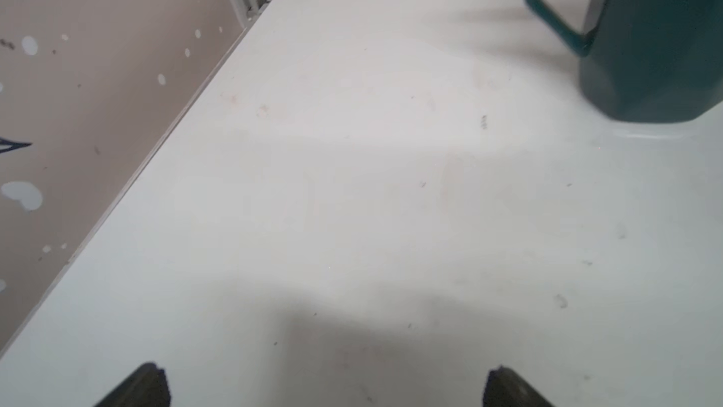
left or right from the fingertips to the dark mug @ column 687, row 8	Right.
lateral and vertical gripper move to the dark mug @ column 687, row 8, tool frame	15 centimeters right; 9 centimeters up.
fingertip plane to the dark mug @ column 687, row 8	9 centimeters.
